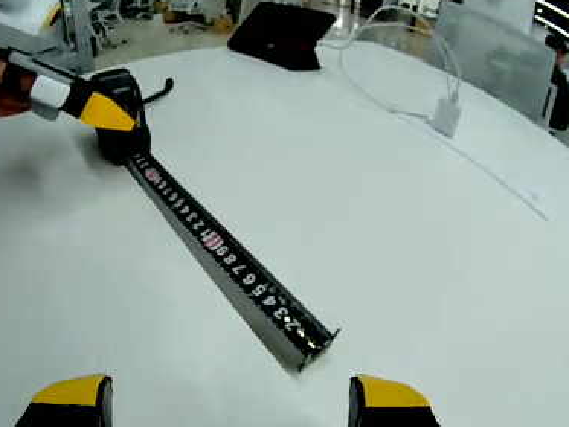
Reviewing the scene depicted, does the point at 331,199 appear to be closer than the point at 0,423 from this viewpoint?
No

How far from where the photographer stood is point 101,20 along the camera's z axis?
3.548 meters

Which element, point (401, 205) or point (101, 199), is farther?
point (401, 205)

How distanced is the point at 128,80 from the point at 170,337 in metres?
0.235

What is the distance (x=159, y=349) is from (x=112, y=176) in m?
0.183

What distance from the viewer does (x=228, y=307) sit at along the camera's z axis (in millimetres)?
188

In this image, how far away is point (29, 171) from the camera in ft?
0.860

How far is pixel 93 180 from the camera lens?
0.260 metres

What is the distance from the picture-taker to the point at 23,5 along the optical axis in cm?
15.5

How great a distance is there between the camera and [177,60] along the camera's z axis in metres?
0.562

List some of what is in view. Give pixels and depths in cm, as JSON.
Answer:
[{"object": "blade", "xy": [223, 263], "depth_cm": 20.0}, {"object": "case", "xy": [124, 101], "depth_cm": 25.6}]

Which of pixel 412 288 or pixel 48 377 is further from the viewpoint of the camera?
pixel 412 288

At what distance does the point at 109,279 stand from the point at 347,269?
0.163 m

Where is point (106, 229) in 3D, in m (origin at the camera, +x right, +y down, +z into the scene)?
(-0.136, 0.012, 0.220)

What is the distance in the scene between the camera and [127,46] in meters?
3.226

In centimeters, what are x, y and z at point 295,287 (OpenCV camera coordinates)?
(0.8, 4.8, 20.6)

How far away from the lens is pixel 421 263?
0.238 metres

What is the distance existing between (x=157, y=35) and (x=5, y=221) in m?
4.359
